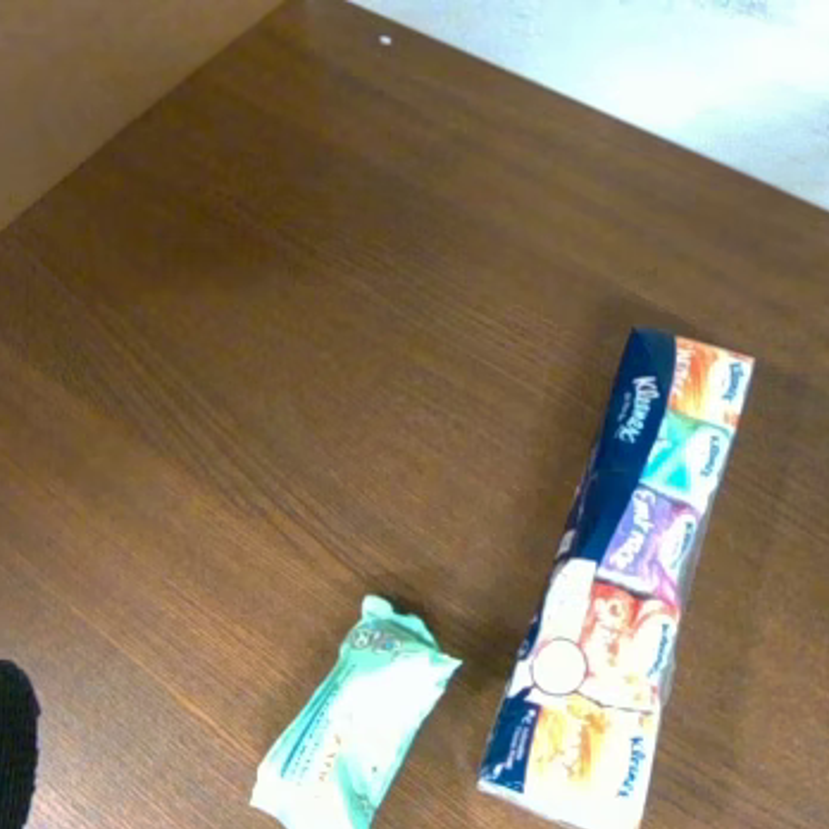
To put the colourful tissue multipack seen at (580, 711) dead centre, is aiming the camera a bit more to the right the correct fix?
yes

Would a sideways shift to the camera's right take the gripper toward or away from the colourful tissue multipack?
toward

